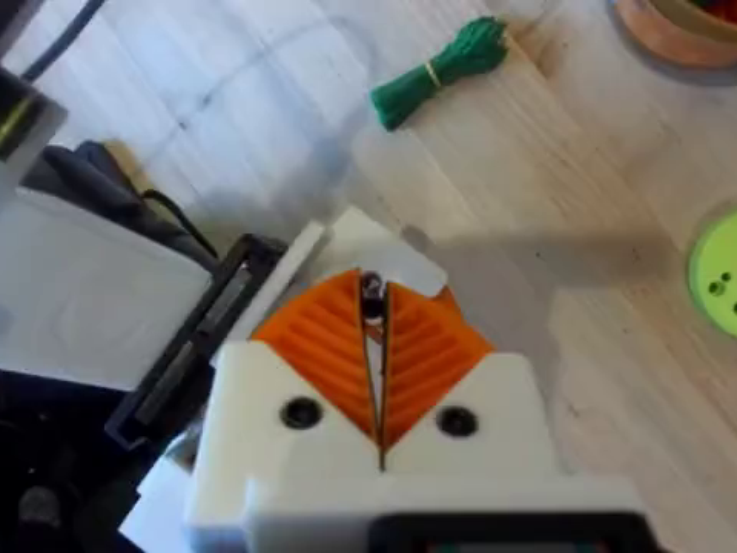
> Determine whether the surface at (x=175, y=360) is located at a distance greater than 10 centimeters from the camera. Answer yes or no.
Yes
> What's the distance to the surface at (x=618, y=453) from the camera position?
~38.7 centimeters
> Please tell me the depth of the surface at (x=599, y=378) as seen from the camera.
~38.5 centimeters
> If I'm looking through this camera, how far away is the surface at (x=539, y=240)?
~38.6 centimeters
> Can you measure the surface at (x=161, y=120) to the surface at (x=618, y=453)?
~41.0 centimeters
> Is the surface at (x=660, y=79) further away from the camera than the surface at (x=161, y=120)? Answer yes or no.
No
